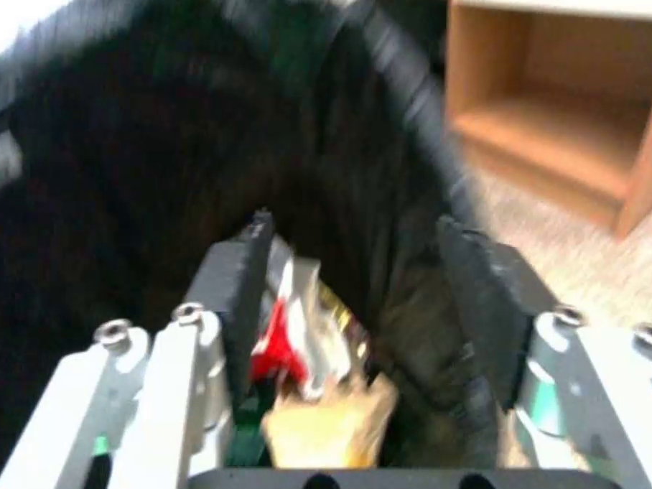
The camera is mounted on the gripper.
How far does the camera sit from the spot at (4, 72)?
Roughly 6.3 inches.
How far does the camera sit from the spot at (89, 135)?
Roughly 7.5 inches.
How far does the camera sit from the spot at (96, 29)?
Roughly 6.5 inches.
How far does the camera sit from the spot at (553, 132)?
Roughly 29.9 inches.
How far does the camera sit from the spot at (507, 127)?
Roughly 31.8 inches.
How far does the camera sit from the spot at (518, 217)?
Roughly 27.7 inches.
